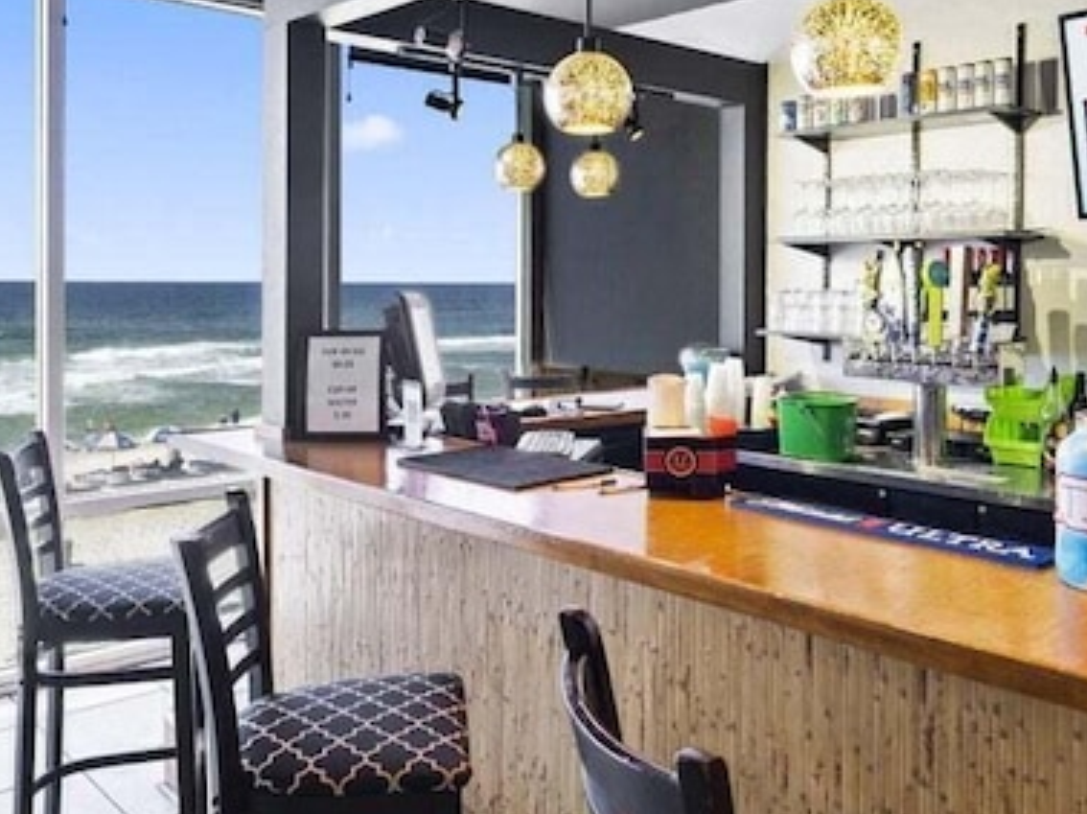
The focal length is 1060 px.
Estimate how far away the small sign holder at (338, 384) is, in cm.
320.7
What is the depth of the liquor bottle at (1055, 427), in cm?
302.7
